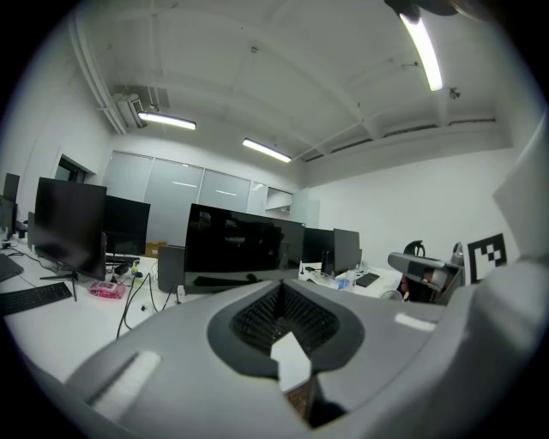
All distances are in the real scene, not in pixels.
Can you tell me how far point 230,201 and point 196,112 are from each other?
234.0cm

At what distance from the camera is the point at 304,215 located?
10.974ft

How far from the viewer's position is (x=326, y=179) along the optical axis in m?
3.330

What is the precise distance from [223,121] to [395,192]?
13.197ft

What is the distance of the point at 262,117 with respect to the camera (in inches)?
87.68

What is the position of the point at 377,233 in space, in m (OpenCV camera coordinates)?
(1.873, 0.287, 2.024)

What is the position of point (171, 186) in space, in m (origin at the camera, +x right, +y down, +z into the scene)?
(-2.238, -0.675, 2.255)

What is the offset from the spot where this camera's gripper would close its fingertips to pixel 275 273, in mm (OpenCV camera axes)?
(-12, 245, 558)

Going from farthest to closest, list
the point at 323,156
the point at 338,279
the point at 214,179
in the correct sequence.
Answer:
the point at 323,156, the point at 214,179, the point at 338,279

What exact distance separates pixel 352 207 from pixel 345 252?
6.156ft

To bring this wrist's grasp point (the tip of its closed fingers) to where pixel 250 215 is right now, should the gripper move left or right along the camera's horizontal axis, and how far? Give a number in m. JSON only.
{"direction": "left", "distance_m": 0.132}

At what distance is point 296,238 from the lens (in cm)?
74.3

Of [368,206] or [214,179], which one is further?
[214,179]

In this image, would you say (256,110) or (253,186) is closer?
(256,110)

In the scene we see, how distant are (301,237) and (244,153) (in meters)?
3.117

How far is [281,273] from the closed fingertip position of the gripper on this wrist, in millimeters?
631

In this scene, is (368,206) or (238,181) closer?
(368,206)

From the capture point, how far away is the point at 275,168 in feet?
11.814

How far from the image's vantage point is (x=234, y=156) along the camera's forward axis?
2975 mm

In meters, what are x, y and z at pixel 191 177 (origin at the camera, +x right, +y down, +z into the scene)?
(-1.874, -0.911, 2.484)

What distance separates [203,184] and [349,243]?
9.676 feet

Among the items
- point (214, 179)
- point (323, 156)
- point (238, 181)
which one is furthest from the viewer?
point (323, 156)

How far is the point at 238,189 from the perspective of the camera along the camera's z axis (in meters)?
3.060

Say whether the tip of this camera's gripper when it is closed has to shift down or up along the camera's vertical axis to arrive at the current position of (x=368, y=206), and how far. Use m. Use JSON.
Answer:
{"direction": "up", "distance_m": 0.294}

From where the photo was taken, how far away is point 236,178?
9.923ft

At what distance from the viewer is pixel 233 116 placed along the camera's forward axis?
2437 mm

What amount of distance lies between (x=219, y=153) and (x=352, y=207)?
3.334 m
